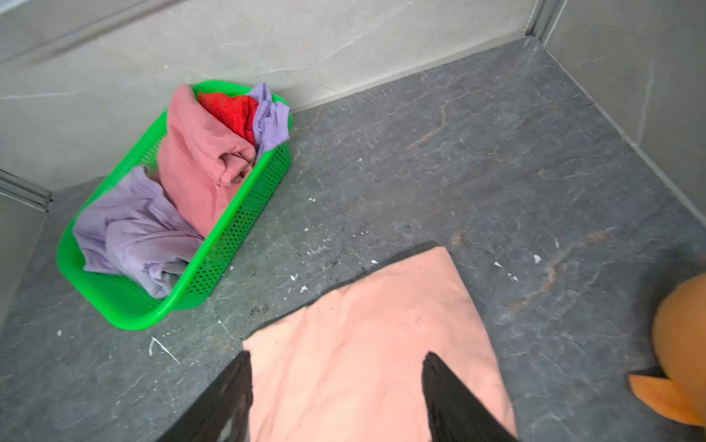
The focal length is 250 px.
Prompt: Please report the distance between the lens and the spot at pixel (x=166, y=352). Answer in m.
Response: 0.370 m

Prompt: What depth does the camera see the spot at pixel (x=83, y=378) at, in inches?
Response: 15.0 in

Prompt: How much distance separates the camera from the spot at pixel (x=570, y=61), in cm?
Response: 45.6 cm

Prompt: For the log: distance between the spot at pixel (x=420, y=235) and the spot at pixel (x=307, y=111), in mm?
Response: 334 mm

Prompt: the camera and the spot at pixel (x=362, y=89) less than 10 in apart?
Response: No

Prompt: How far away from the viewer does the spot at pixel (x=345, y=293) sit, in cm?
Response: 34.0 cm

